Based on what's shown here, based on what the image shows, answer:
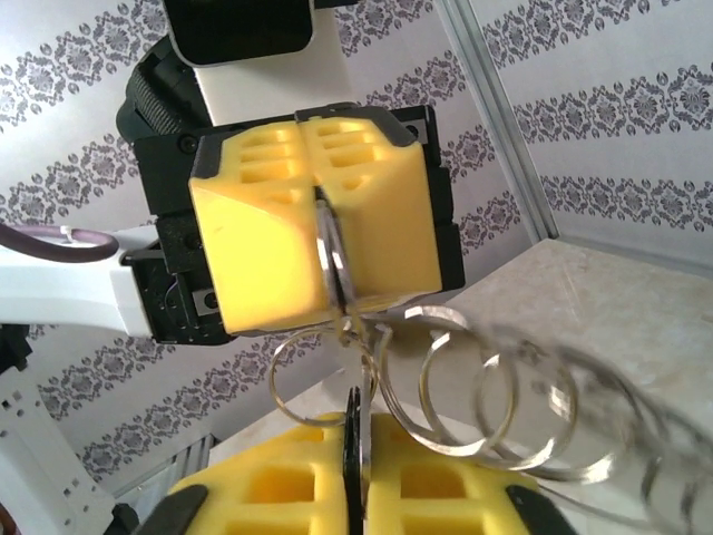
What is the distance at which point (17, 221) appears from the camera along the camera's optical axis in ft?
2.125

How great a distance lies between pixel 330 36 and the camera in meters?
0.144

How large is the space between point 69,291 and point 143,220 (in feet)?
1.529

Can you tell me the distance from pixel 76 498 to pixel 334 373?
0.418 meters

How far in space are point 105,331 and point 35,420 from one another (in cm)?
35.5

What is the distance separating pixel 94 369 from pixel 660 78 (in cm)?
89.1

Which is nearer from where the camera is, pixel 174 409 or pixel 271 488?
pixel 271 488

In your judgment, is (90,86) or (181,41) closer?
(181,41)

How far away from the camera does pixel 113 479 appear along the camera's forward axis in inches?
30.21

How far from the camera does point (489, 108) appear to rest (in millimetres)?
757

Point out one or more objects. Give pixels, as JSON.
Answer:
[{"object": "keyring", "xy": [331, 268]}]

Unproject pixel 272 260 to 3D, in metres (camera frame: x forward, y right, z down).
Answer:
(0.075, -0.014, -0.002)

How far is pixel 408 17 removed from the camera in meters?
0.705

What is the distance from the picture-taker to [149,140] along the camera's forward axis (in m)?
0.136

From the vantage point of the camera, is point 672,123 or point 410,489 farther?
point 672,123

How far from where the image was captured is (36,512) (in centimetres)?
38.1

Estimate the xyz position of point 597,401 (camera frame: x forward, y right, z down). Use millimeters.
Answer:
(446, 247, 133)

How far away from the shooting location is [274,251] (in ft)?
0.245
